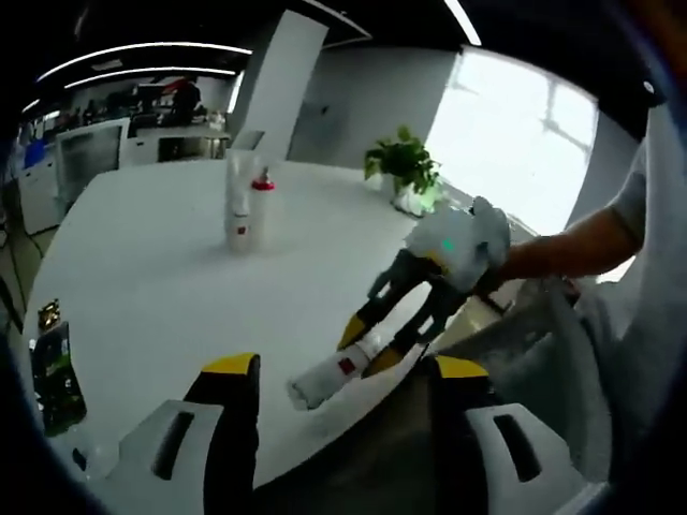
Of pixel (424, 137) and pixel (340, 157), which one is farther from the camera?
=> pixel (340, 157)
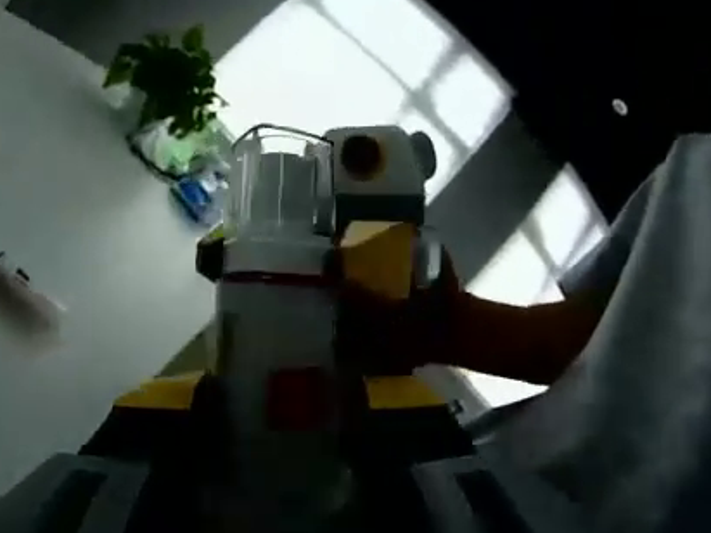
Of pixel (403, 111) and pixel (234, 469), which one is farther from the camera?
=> pixel (403, 111)
